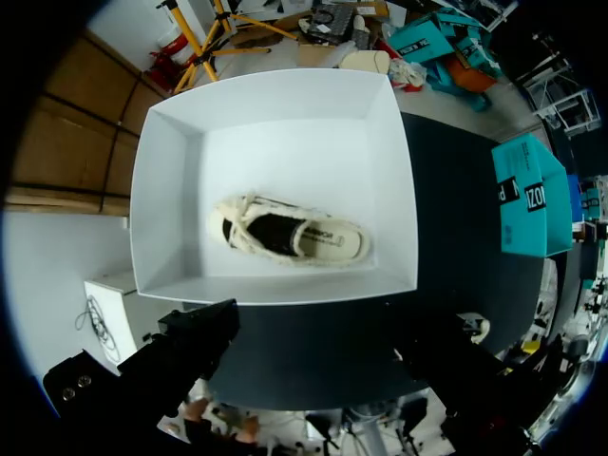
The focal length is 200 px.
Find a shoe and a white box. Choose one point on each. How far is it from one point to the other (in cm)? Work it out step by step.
Shoe: at (281, 232), depth ≈ 27.9 cm
White box: at (305, 137), depth ≈ 33.9 cm
Difference in the image plane ≈ 17.9 cm
Depth difference = 33.9 − 27.9 = 6.0 cm
Total distance = √(difference in the image plane² + depth difference²) = √(17.9² + 6.0²) = 18.9 cm
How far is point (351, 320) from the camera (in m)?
0.349
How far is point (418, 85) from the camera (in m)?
1.006
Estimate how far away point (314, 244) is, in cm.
31.7
